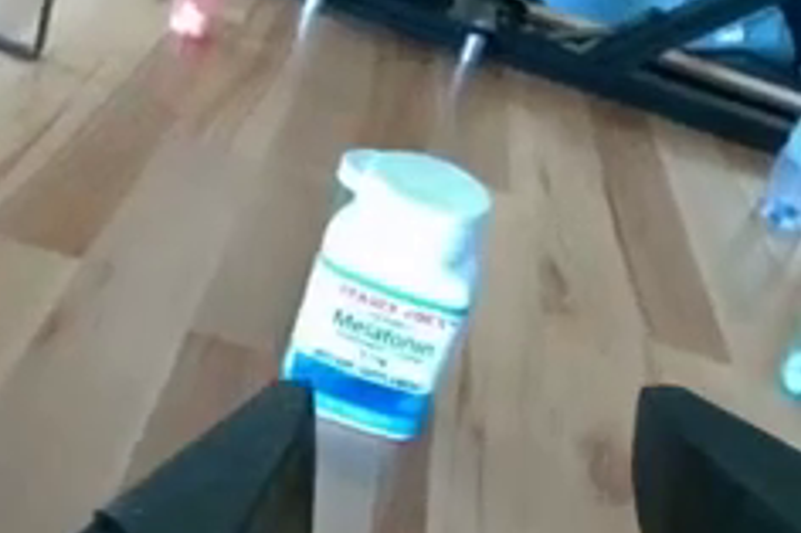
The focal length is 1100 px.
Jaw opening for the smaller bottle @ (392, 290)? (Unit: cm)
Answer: About 4.9 cm
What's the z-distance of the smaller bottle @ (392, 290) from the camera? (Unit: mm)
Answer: About 330 mm
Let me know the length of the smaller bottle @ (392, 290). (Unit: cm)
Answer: About 9.0 cm
